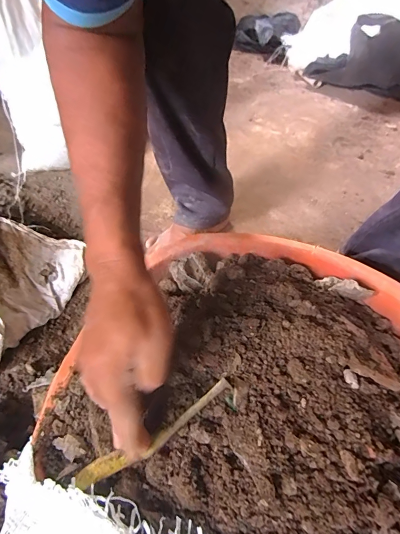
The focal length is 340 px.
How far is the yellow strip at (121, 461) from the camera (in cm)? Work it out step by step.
Edge pixels: (74, 486), (230, 386)
Real span ≈ 16.4 cm
Span in the image = sqrt((230 - 74)^2 + (486 - 386)^2) = 185 px
Distance from the camera = focal length * real span / span in the image = 340 * 16.4 / 185 = 30.1 cm
